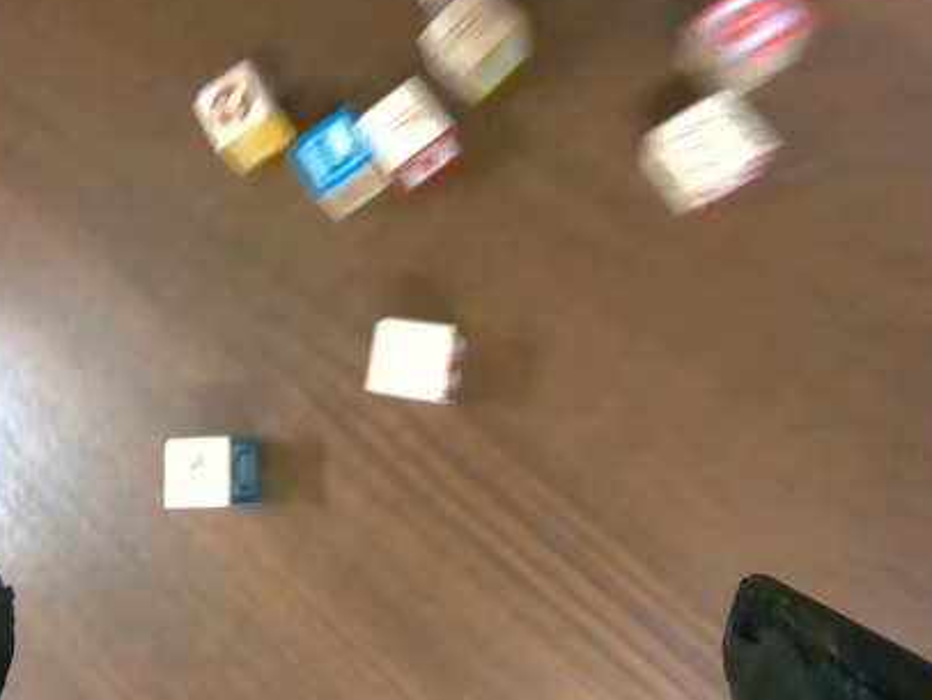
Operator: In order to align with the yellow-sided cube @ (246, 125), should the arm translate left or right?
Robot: Should be left.
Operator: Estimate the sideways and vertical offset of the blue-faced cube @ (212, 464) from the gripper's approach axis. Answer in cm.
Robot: Go 6.8 cm left and 11.3 cm down.
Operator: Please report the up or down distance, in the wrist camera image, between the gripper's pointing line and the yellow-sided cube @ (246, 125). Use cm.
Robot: 1.8 cm up in the wrist view.
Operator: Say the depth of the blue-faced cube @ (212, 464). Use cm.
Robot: It's about 32.4 cm away.
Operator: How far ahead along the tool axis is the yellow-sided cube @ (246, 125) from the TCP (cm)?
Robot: Looks like 28.6 cm.
